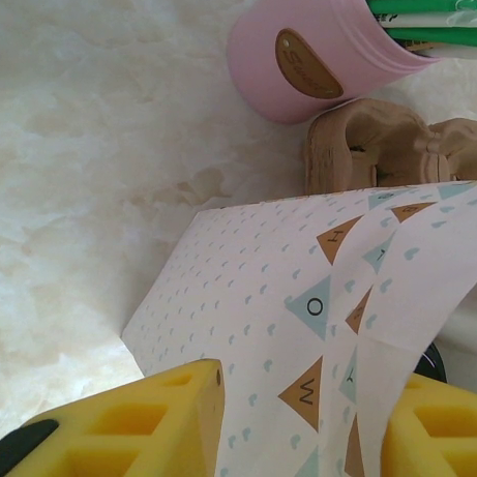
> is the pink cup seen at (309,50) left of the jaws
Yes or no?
no
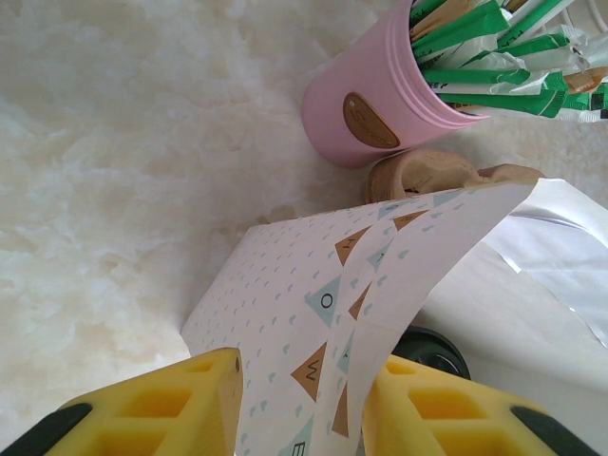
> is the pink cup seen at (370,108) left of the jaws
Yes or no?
no
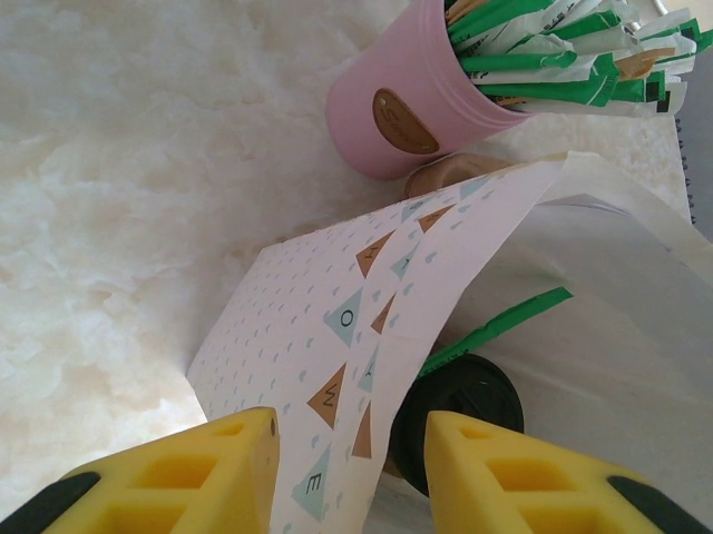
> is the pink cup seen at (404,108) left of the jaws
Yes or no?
no
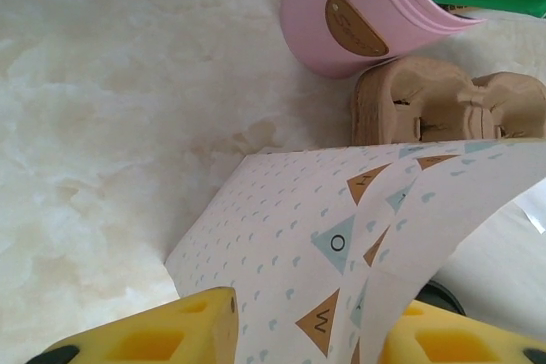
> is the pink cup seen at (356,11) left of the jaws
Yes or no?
no
